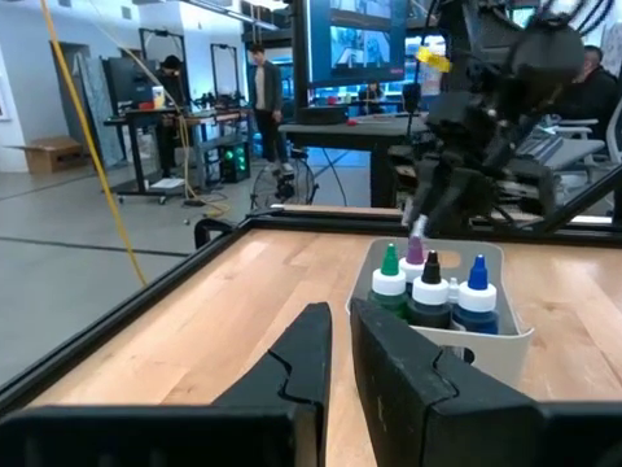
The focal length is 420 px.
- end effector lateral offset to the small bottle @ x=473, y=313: 0.123 m right
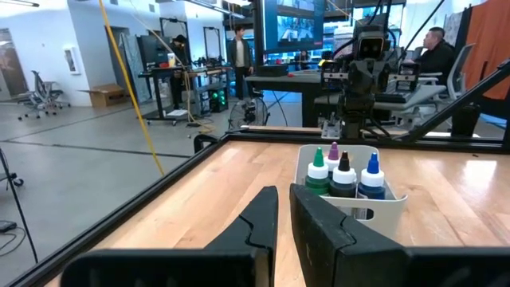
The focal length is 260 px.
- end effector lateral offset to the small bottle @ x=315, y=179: 0.068 m right
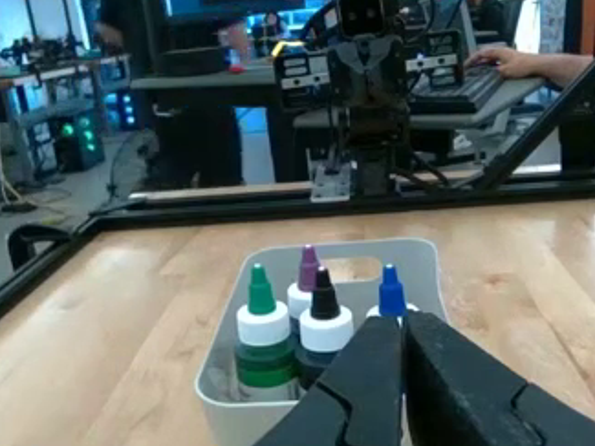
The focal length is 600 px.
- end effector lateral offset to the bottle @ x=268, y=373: 0.048 m left
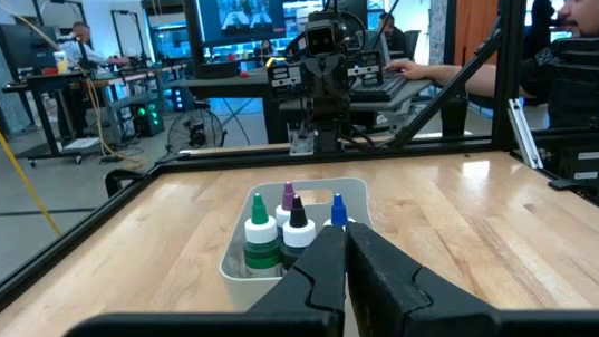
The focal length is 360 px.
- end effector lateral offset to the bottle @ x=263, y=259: 0.048 m left
